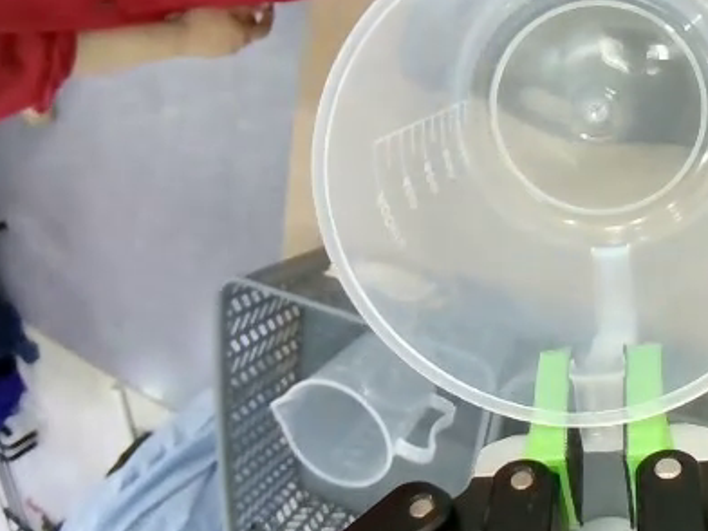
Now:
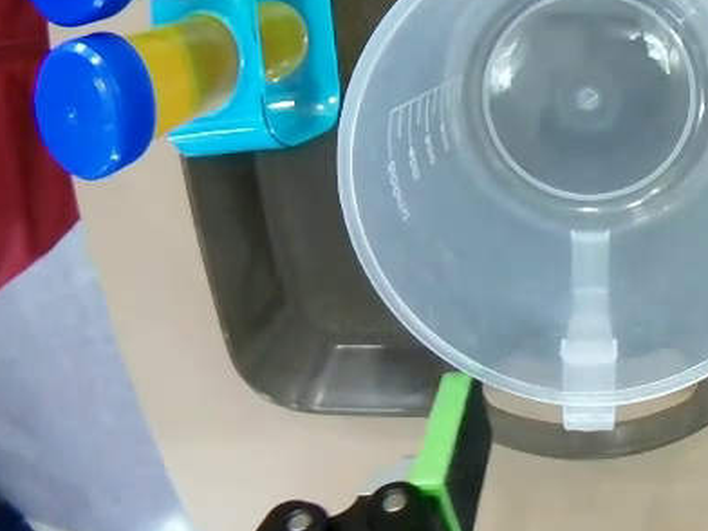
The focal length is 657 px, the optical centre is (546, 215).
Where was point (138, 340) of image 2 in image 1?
[323, 40]
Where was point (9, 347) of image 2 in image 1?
[76, 158]
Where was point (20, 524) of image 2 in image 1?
[15, 326]
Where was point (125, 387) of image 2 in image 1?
[172, 219]
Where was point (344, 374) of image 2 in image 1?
hidden
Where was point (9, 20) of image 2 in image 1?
out of view
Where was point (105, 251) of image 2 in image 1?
out of view
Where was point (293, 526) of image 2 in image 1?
on the gripper
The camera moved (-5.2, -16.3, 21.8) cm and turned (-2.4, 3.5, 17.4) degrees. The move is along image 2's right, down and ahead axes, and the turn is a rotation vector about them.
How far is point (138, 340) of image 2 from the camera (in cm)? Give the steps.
Match in image 1: (323, 40)
Lens distortion: too large to triangulate
Estimated depth ≈ 28.0 cm
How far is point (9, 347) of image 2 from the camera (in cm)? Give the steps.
Match in image 1: (76, 158)
Lens distortion: too large to triangulate
Estimated depth ≈ 144.6 cm
